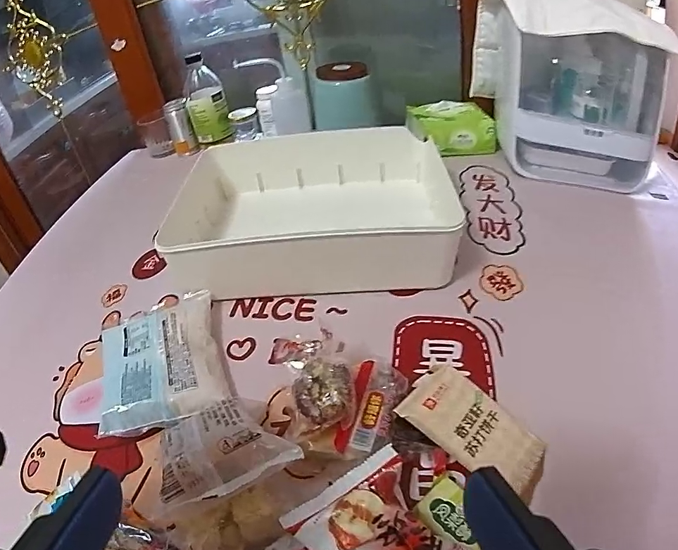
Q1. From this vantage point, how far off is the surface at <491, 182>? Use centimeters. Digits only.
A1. 61.9

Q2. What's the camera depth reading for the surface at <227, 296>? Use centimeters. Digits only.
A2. 46.4

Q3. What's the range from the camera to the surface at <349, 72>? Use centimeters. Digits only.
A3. 66.5

